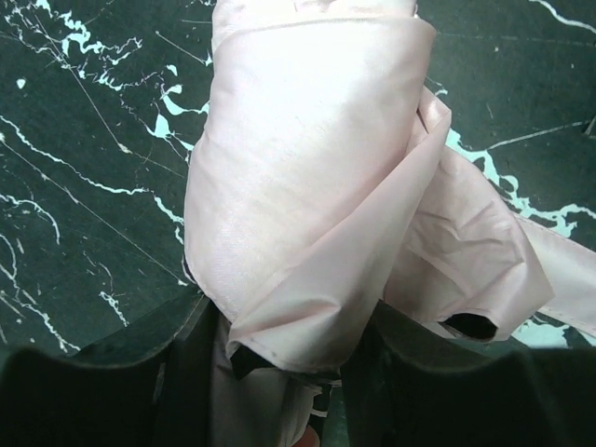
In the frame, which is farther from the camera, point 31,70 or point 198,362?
point 31,70

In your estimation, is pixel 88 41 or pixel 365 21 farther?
pixel 88 41

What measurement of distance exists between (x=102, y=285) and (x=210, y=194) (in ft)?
0.329

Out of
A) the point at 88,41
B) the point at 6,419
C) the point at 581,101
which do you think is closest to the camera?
the point at 6,419

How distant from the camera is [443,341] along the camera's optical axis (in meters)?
0.084

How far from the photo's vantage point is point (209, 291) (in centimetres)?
11.1

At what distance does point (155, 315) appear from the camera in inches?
3.86

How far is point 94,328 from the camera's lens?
17.8 centimetres

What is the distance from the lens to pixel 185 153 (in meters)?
0.167

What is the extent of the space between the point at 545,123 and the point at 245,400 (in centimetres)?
13.7

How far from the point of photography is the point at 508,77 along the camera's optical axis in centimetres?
14.4

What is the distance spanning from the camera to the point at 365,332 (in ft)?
0.323

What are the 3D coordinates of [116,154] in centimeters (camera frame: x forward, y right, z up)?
(17.3, -7.9, 3.0)

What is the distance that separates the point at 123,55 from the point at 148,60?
12mm

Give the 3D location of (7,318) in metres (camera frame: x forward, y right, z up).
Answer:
(0.186, -0.139, -0.046)

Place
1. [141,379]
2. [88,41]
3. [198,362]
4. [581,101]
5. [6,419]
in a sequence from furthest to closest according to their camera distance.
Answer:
[88,41]
[581,101]
[198,362]
[141,379]
[6,419]

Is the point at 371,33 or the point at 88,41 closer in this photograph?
the point at 371,33

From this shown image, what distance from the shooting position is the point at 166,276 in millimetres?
171

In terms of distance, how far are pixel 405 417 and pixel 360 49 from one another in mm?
83

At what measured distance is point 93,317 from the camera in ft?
0.584

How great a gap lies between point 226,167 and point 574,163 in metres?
0.121

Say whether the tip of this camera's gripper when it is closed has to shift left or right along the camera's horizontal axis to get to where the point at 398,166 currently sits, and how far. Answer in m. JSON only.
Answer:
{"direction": "right", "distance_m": 0.033}

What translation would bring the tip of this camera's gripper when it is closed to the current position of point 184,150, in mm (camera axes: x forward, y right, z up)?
(18, -41, 50)

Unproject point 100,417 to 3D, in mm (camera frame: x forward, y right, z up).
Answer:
(54, -27, -27)

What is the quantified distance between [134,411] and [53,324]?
15.2 cm

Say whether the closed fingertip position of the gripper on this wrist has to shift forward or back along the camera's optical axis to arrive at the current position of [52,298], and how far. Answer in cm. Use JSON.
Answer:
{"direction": "forward", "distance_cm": 3.2}

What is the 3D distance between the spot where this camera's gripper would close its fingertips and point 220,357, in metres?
0.040
